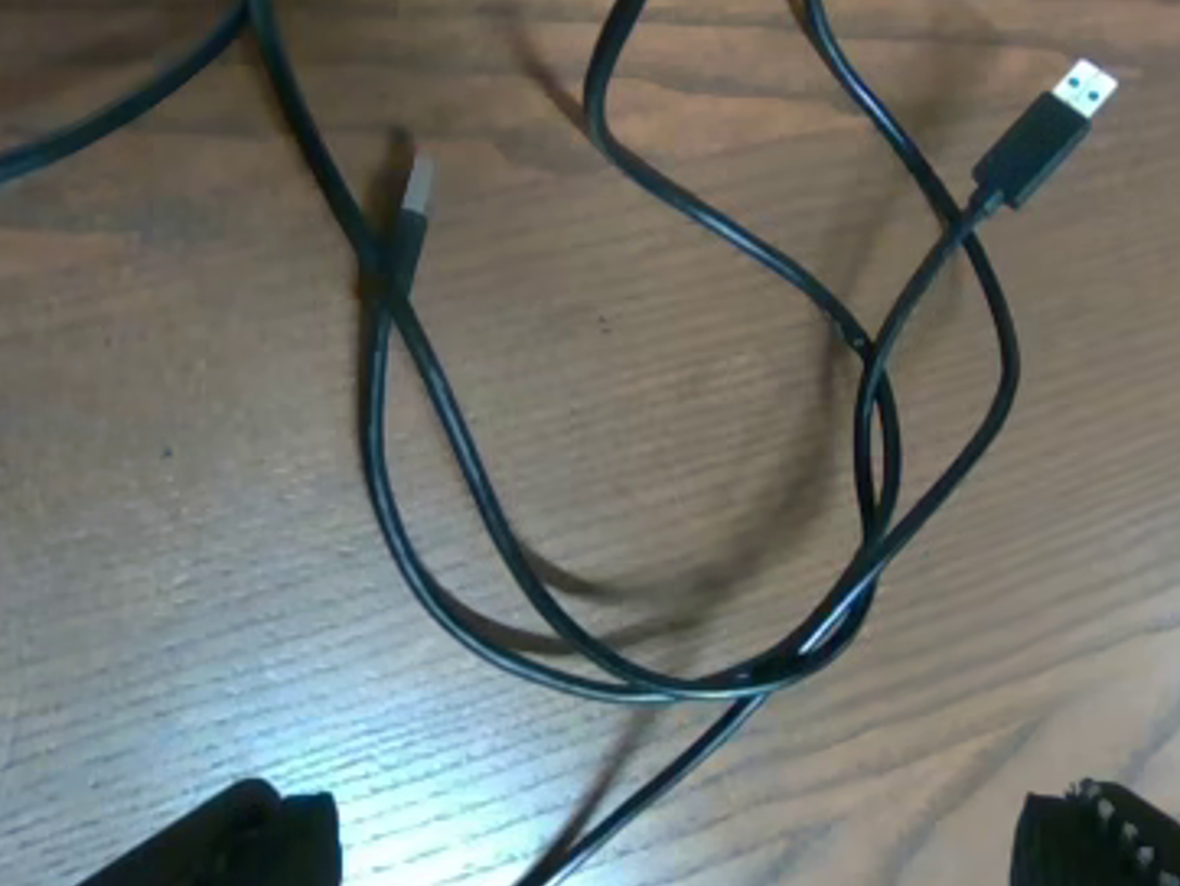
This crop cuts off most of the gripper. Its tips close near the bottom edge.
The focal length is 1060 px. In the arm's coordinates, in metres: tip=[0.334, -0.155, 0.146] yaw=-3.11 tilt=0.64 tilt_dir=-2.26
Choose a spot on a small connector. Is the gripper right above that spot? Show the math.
Small connector: pixel (1047, 131)
Spot straight below the gripper: (371, 624)
Offset right in the picture ≈ 0.154 m
Offset up in the picture ≈ 0.120 m
Picture right, in the arm's axes = (cos(yaw), sin(yaw)) = (cos(-3.11), sin(-3.11)) = (-1.000, -0.032)
Picture up, in the arm's axes = (-sin(yaw), cos(yaw)) = (0.032, -1.000)
Move = offset right × picture right + offset up × picture up = 0.154 × (-1.000, -0.032) + 0.120 × (0.032, -1.000) = (-0.150, -0.125) m
Goal = tip + move = (0.334, -0.155) + (-0.150, -0.125) = (0.184, -0.280) m
Distance to move = √((-0.150)² + (-0.125)²) = 0.195 m
Lined up (within 0.02 m)? 0.195 ≥ 0.02, so no
